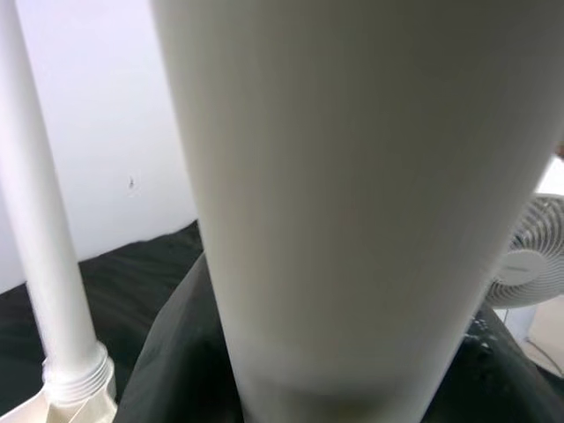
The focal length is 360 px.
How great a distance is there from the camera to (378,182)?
0.049 metres

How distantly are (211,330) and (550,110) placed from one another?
0.062 m

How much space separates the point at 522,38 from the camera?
1.62 inches

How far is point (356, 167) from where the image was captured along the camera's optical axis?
48 mm

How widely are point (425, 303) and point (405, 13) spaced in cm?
4.4

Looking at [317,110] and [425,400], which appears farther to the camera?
[425,400]

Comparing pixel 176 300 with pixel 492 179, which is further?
pixel 176 300

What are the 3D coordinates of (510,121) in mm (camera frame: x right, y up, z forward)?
(29, 11, 45)

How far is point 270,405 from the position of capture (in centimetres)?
6.4

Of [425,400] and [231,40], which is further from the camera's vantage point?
[425,400]

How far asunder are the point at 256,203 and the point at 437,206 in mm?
26

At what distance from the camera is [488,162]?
1.89 inches

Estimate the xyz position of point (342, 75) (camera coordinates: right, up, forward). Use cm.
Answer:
(0.7, 1.7, 4.4)

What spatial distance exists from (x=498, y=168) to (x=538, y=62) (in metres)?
0.014

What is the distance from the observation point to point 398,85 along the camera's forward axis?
0.043 metres

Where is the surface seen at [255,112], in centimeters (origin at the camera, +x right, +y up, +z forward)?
(-0.4, 1.3, 4.9)

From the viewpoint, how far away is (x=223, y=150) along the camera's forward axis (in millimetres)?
54

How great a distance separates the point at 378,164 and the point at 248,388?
46 mm

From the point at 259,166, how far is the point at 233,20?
0.019m

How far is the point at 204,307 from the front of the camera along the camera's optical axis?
0.219 feet

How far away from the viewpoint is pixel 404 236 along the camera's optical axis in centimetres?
5.2
